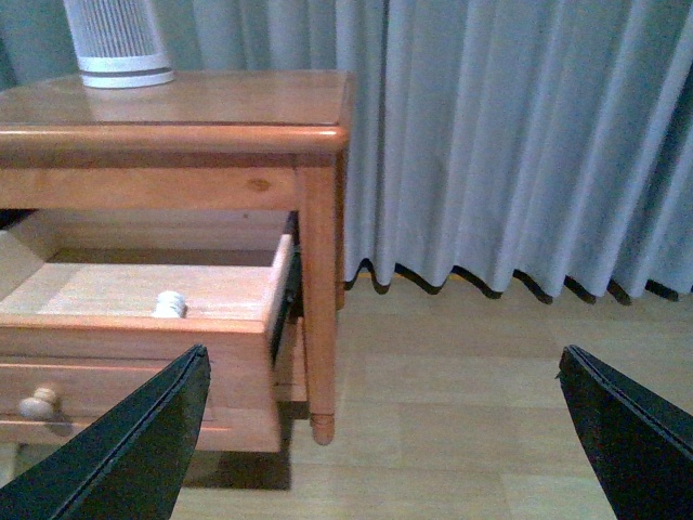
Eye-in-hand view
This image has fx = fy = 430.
For this image, determine the depth of the spot at [421, 138]. Reply in plain English.

The distance between the camera and the spot at [421, 138] comes out to 88.4 cm.

So which is further, the spot at [677, 36] or the spot at [646, 183]? Reply in plain English.

Ranking the spot at [677, 36] and the spot at [646, 183] by depth, the farther comes out as the spot at [646, 183].

Point to the floor, then give the depth in cm.

[455, 314], 98.1 cm

